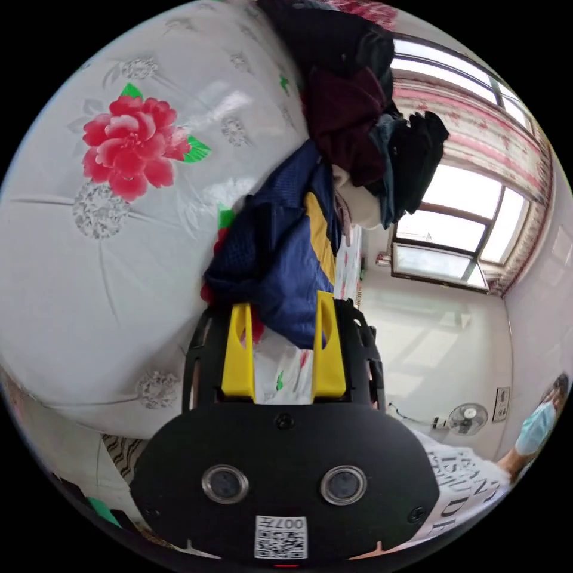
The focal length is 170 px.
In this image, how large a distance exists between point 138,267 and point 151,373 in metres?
0.087

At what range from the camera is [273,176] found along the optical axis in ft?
0.720

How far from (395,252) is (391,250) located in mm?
81

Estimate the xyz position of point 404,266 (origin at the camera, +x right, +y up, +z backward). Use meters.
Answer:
(1.792, 0.391, -2.227)

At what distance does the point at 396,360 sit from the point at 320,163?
8.131ft

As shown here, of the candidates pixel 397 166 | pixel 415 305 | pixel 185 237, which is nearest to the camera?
pixel 185 237

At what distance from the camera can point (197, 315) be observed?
0.149m

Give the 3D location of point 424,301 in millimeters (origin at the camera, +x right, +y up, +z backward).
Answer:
(2172, -158, -2178)

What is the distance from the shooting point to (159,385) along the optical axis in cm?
10.7

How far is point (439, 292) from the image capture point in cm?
213.2

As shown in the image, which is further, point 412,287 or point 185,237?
point 412,287

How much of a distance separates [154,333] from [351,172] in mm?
686

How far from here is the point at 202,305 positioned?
0.154 metres

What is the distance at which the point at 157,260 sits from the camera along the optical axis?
0.355 feet

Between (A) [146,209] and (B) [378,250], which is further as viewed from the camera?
(B) [378,250]

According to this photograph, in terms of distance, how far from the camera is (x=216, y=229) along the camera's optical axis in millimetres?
160

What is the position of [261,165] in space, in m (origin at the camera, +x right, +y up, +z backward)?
(-0.040, 0.182, -0.201)

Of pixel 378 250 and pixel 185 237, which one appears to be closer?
pixel 185 237

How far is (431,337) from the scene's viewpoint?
1.902m

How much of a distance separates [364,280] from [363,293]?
0.791 ft

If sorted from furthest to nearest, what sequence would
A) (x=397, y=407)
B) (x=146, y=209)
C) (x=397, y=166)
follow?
(x=397, y=407) → (x=397, y=166) → (x=146, y=209)

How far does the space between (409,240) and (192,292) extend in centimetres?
302.0

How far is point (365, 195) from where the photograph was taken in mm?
555
